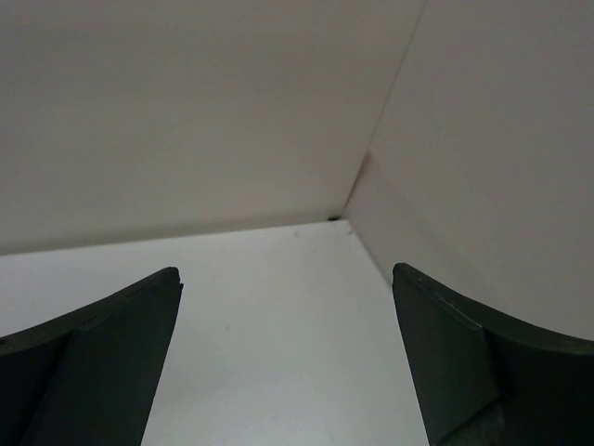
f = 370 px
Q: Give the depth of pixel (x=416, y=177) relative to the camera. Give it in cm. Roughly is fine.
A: Roughly 52 cm.
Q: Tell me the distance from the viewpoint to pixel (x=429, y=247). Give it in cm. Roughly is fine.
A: Roughly 52 cm.
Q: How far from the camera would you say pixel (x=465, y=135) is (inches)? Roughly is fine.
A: Roughly 17 in.
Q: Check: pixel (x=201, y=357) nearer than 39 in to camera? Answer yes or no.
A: Yes.
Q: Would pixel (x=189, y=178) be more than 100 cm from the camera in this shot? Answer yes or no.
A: No.
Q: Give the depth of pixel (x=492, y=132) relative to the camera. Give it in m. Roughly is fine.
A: Roughly 0.40 m.
